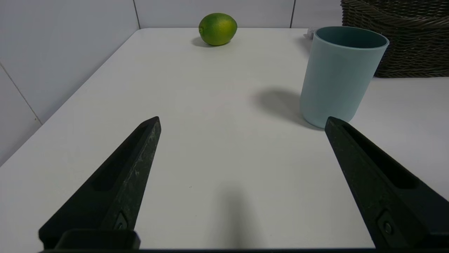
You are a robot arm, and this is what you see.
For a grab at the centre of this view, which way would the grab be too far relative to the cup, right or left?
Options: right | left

left

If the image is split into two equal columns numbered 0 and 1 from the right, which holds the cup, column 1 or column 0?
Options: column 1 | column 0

column 0

